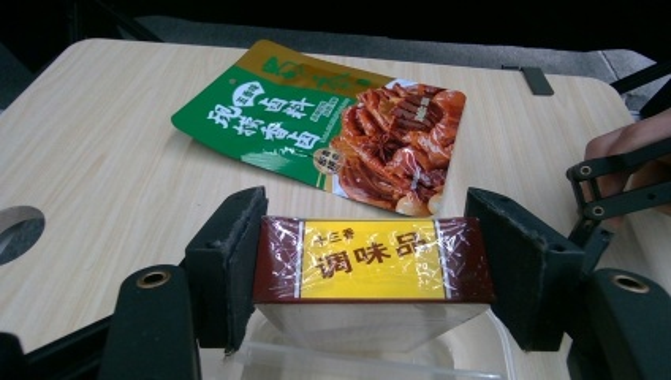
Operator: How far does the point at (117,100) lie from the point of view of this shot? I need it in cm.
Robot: Approx. 32.5 centimetres
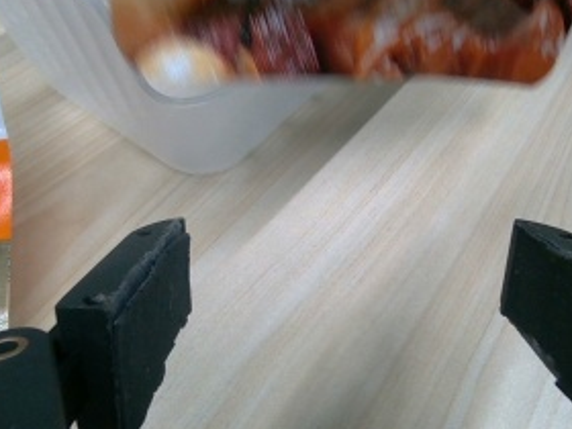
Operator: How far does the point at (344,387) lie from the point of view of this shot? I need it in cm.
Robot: Approx. 14.8 centimetres
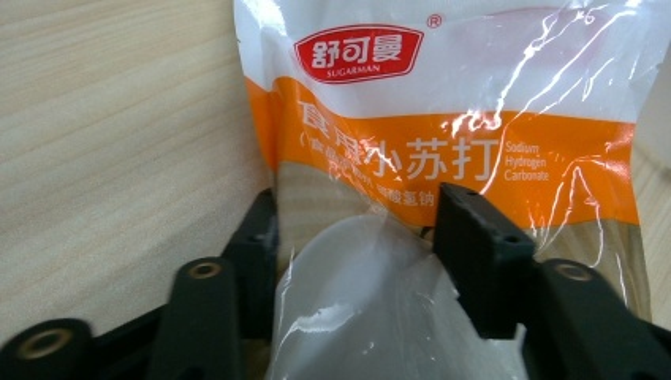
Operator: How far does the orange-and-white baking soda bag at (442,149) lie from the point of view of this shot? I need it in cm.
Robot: Approx. 9.8 centimetres
